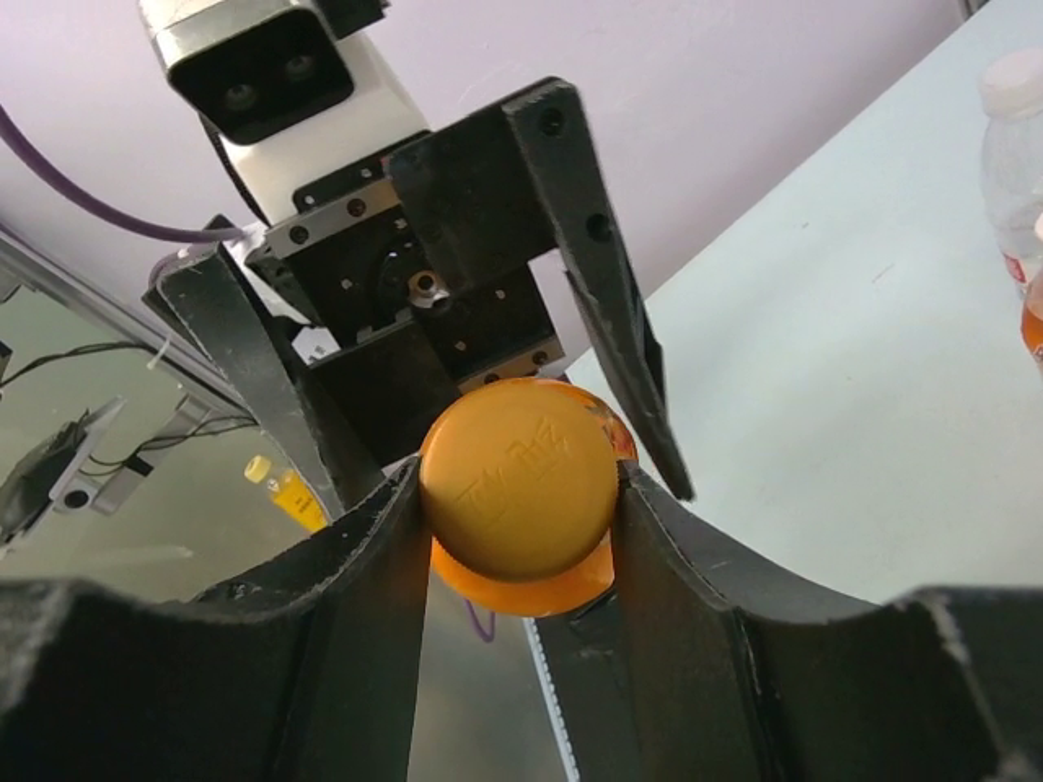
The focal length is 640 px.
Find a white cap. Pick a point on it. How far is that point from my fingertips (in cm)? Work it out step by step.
Where the fingertips would meet: pixel (523, 467), depth ≈ 14.9 cm
White cap: pixel (1012, 82), depth ≈ 32.4 cm
Forward = object depth - fingertip depth = 32.4 - 14.9 = 17.5 cm
Right of the fingertips ≈ 25.0 cm
Down from the fingertips ≈ -17.8 cm
Total distance = √(forward² + right² + down²) = √(17.5² + 25.0² + (-17.8)²) = 35.3 cm
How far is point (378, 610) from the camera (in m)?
0.086
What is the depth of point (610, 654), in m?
0.535
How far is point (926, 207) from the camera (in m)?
0.611
